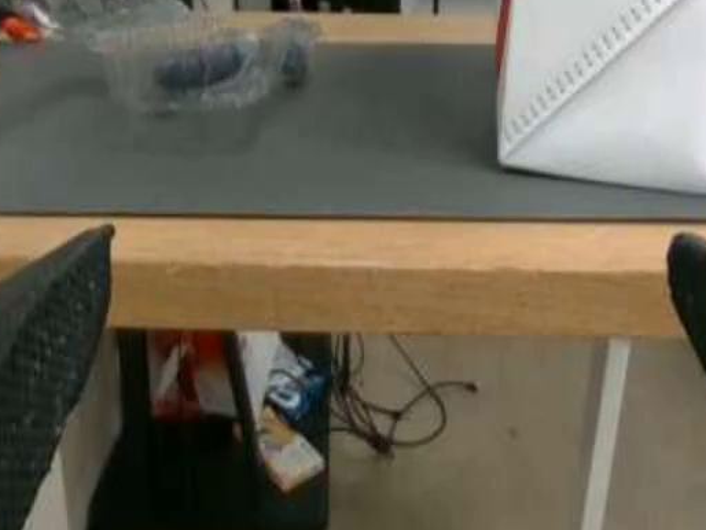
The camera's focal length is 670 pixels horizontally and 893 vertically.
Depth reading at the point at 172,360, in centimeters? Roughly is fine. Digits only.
135
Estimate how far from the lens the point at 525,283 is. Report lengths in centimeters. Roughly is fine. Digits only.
25
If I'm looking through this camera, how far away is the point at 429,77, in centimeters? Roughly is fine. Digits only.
52
